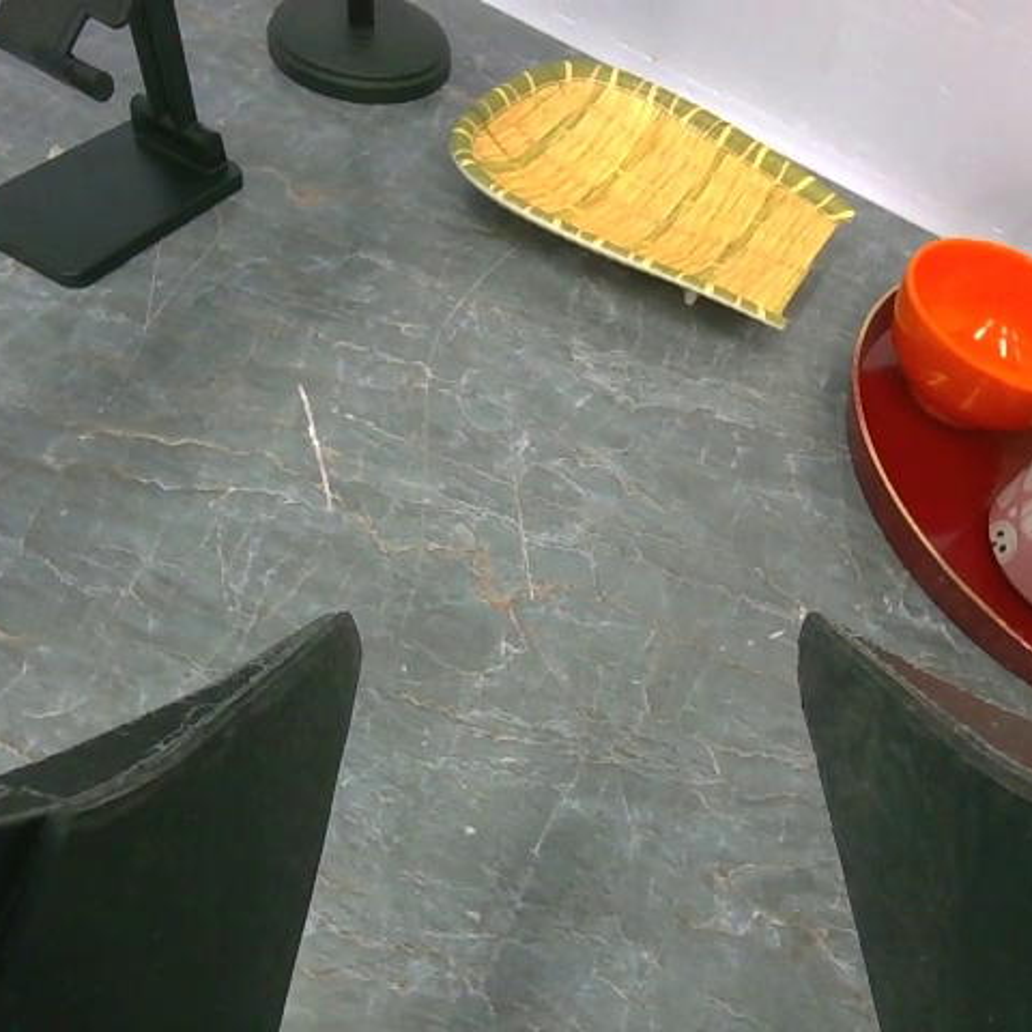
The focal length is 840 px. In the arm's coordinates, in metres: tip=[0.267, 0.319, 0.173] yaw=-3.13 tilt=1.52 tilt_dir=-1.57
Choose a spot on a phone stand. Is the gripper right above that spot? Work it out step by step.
Phone stand: at (110, 198)
Where the gripper would land: (488, 875)
Gap right in the image ≈ -0.206 m
Gap up in the image ≈ 0.296 m
Image right, in the arm's axes = (cos(yaw), sin(yaw)) = (cos(-3.13), sin(-3.13)) = (-1.000, -0.012)
Image up, in the arm's axes = (-sin(yaw), cos(yaw)) = (0.012, -1.000)
Move = gap right × image right + gap up × image up = -0.206 × (-1.000, -0.012) + 0.296 × (0.012, -1.000) = (0.210, -0.294) m
Goal = tip + move = (0.267, 0.319) + (0.210, -0.294) = (0.477, 0.025) m
Length of the move = √(0.210² + (-0.294)²) = 0.361 m
Lined up (within 0.02 m)? 0.361 ≥ 0.02, so no
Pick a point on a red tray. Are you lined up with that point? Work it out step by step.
Red tray: at (927, 512)
Where the gripper would land: (488, 875)
Gap right in the image ≈ 0.196 m
Gap up in the image ≈ 0.170 m
Image right, in the arm's axes = (cos(yaw), sin(yaw)) = (cos(-3.13), sin(-3.13)) = (-1.000, -0.012)
Image up, in the arm's axes = (-sin(yaw), cos(yaw)) = (0.012, -1.000)
Move = gap right × image right + gap up × image up = 0.196 × (-1.000, -0.012) + 0.170 × (0.012, -1.000) = (-0.194, -0.172) m
Goal = tip + move = (0.267, 0.319) + (-0.194, -0.172) = (0.073, 0.147) m
Length of the move = √((-0.194)² + (-0.172)²) = 0.259 m
Lined up (within 0.02 m)? 0.259 ≥ 0.02, so no
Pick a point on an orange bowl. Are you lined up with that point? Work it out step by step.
Orange bowl: at (1002, 334)
Where the gripper would land: (488, 875)
Gap right in the image ≈ 0.249 m
Gap up in the image ≈ 0.271 m
Image right, in the arm's axes = (cos(yaw), sin(yaw)) = (cos(-3.13), sin(-3.13)) = (-1.000, -0.012)
Image up, in the arm's axes = (-sin(yaw), cos(yaw)) = (0.012, -1.000)
Move = gap right × image right + gap up × image up = 0.249 × (-1.000, -0.012) + 0.271 × (0.012, -1.000) = (-0.246, -0.274) m
Goal = tip + move = (0.267, 0.319) + (-0.246, -0.274) = (0.021, 0.045) m
Length of the move = √((-0.246)² + (-0.274)²) = 0.368 m
Lined up (within 0.02 m)? 0.368 ≥ 0.02, so no
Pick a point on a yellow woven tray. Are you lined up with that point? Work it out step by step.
Yellow woven tray: at (650, 183)
Where the gripper would land: (488, 875)
Gap right in the image ≈ 0.068 m
Gap up in the image ≈ 0.390 m
Image right, in the arm's axes = (cos(yaw), sin(yaw)) = (cos(-3.13), sin(-3.13)) = (-1.000, -0.012)
Image up, in the arm's axes = (-sin(yaw), cos(yaw)) = (0.012, -1.000)
Move = gap right × image right + gap up × image up = 0.068 × (-1.000, -0.012) + 0.390 × (0.012, -1.000) = (-0.063, -0.391) m
Goal = tip + move = (0.267, 0.319) + (-0.063, -0.391) = (0.204, -0.072) m
Length of the move = √((-0.063)² + (-0.391)²) = 0.396 m
Lined up (within 0.02 m)? 0.396 ≥ 0.02, so no
